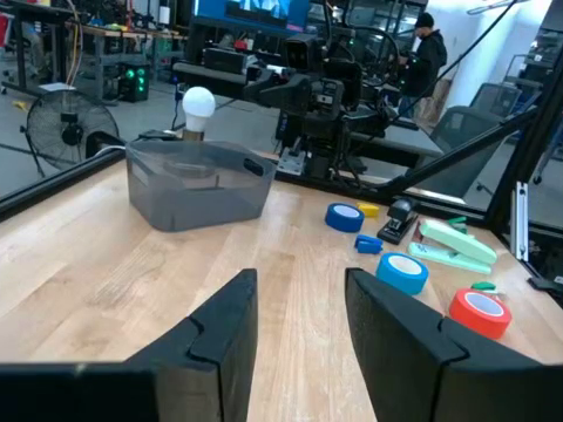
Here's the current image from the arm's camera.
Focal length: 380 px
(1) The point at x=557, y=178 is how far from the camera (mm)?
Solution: around 5195 millimeters
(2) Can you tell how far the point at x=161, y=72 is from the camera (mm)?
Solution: around 5185 millimeters
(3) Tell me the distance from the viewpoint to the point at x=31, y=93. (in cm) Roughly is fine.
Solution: around 377 centimeters
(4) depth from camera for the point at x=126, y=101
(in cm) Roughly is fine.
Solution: around 468 centimeters
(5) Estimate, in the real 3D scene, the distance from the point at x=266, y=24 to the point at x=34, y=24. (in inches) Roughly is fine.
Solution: around 148 inches
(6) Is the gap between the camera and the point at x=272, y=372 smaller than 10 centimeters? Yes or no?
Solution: no
